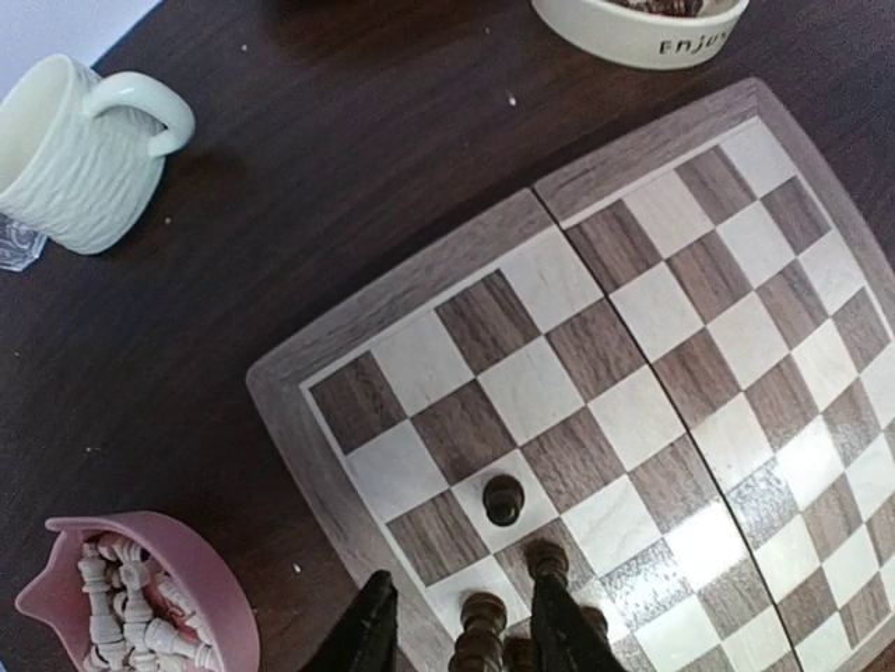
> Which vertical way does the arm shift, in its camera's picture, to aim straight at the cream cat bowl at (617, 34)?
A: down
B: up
B
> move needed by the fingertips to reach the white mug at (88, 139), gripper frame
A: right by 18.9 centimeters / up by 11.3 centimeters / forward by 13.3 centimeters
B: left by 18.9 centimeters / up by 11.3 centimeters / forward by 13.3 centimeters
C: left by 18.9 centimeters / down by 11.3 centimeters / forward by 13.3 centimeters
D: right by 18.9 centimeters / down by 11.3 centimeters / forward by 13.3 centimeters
B
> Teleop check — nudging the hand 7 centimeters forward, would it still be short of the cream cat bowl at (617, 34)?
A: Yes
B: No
A
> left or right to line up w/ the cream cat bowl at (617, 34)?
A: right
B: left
A
